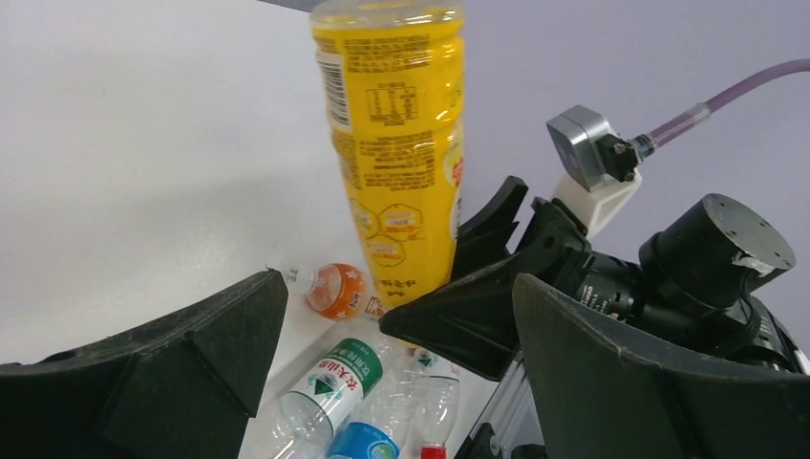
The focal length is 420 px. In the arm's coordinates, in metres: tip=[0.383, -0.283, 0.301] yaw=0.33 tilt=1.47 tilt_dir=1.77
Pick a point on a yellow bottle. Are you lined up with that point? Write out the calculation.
Yellow bottle: pixel (389, 42)
Going straight down, the gripper lands at: (114, 374)
Error right in the picture ≈ -0.031 m, after correcting for the viewing angle (in raw pixels, the point is right of the landing spot)
Error up in the picture ≈ 0.082 m
Picture right, in the arm's axes = (cos(yaw), sin(yaw)) = (cos(0.33), sin(0.33)) = (0.946, 0.324)
Picture up, in the arm's axes = (-sin(yaw), cos(yaw)) = (-0.324, 0.946)
Move = error right × picture right + error up × picture up = -0.031 × (0.946, 0.324) + 0.082 × (-0.324, 0.946) = (-0.056, 0.068) m
Target = tip + move = (0.383, -0.283) + (-0.056, 0.068) = (0.327, -0.215) m
Distance to move = √((-0.056)² + 0.068²) = 0.088 m
Lined up (within 0.02 m)? 0.088 ≥ 0.02, so no
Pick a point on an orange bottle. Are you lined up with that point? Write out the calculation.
Orange bottle: pixel (335, 287)
Going straight down, the gripper lands at: (114, 374)
Error right in the picture ≈ 0.163 m
Error up in the picture ≈ 0.110 m
Picture right, in the arm's axes = (cos(yaw), sin(yaw)) = (cos(0.33), sin(0.33)) = (0.946, 0.324)
Picture up, in the arm's axes = (-sin(yaw), cos(yaw)) = (-0.324, 0.946)
Move = error right × picture right + error up × picture up = 0.163 × (0.946, 0.324) + 0.110 × (-0.324, 0.946) = (0.119, 0.157) m
Target = tip + move = (0.383, -0.283) + (0.119, 0.157) = (0.502, -0.126) m
Distance to move = √(0.119² + 0.157²) = 0.197 m
Lined up (within 0.02 m)? 0.197 ≥ 0.02, so no
